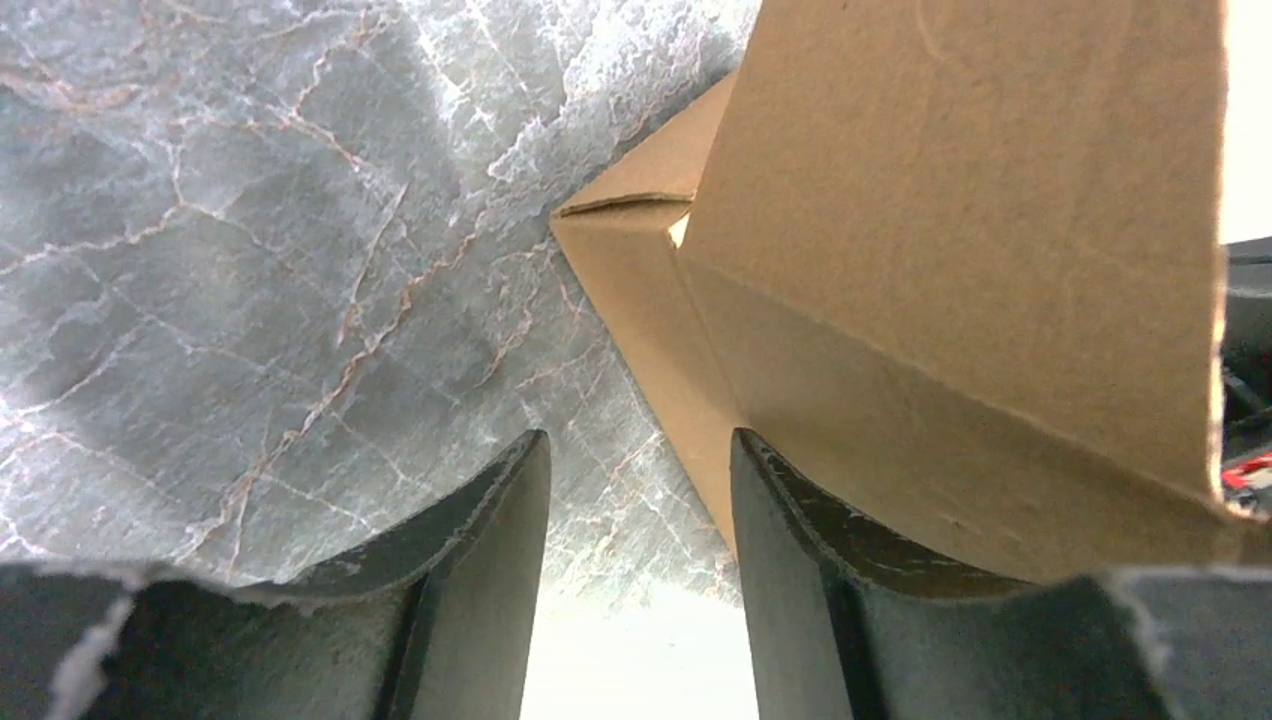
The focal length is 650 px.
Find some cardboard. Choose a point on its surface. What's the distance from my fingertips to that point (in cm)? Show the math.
Where the fingertips would meet: pixel (637, 443), depth ≈ 14.9 cm
Cardboard: pixel (951, 255), depth ≈ 9.0 cm
Forward = object depth - fingertip depth = 9.0 - 14.9 = -5.9 cm
Right of the fingertips ≈ 4.5 cm
Down from the fingertips ≈ -3.3 cm
Total distance = √(forward² + right² + down²) = √((-5.9)² + 4.5² + (-3.3)²) = 8.1 cm
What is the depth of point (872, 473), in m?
0.12
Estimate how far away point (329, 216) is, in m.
0.13
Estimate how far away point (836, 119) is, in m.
0.10
